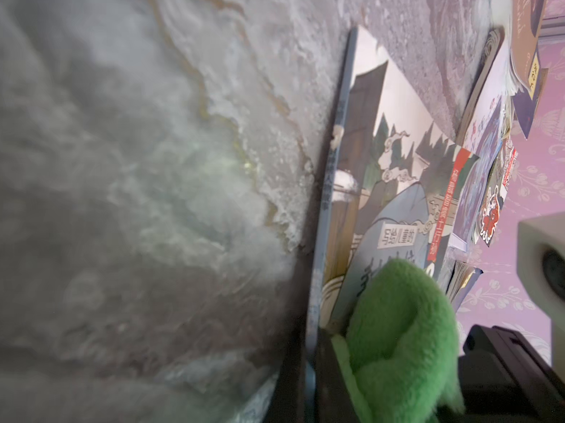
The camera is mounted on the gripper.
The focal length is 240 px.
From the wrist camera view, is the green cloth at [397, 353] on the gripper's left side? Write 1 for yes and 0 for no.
0

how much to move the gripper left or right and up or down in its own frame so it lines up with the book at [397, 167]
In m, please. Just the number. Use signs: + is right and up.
0.045, 0.046

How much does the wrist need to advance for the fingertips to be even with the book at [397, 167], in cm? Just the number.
6.0

